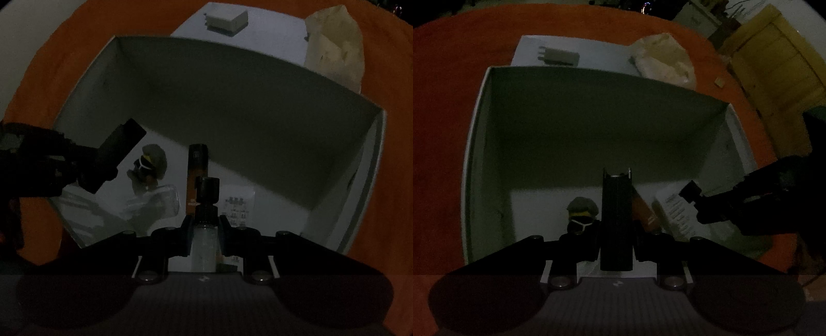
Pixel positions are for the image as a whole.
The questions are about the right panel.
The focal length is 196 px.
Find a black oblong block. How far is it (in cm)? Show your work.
Pixel: (617, 201)
Edge pixels: (601, 219), (633, 220)
Size in the image = √((633 - 601)² + (220 - 219)²) = 32 px
Physical size ≈ 2.3 cm
Distance from the camera = focal length · physical size / size in the image = 196 · 2.3 / 32 = 14.1 cm
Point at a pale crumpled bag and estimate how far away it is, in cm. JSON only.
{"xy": [663, 62], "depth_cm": 32.3}
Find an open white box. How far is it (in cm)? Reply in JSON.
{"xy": [474, 145], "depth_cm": 12.4}
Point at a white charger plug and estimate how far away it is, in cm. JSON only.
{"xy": [559, 55], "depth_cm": 29.2}
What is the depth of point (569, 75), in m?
0.185
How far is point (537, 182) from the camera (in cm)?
25.6
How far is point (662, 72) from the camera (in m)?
0.318
